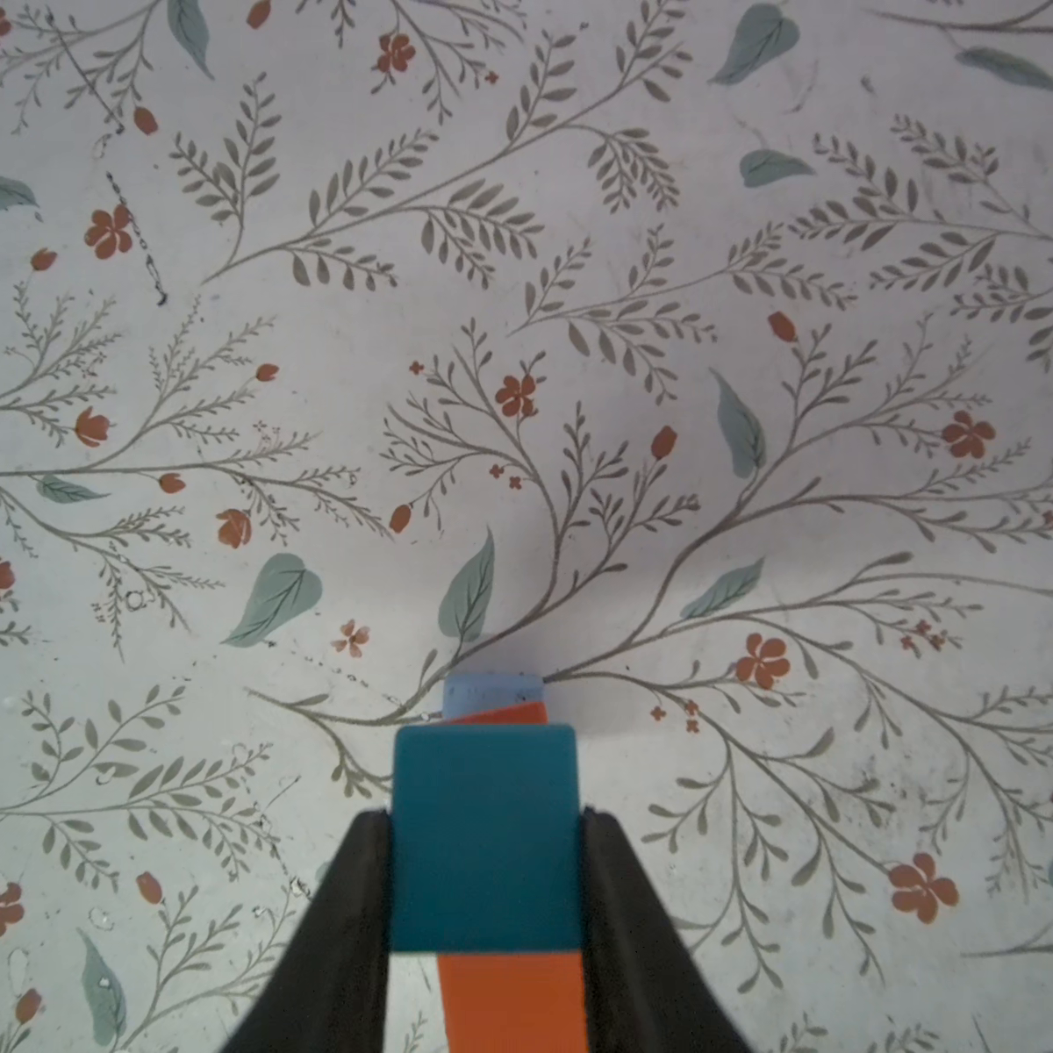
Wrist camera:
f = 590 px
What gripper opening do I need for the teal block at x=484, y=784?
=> The teal block at x=484, y=784 measures 1.1 inches across.
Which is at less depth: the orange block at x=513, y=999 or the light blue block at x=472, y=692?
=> Between the orange block at x=513, y=999 and the light blue block at x=472, y=692, the one closer to the camera is the orange block.
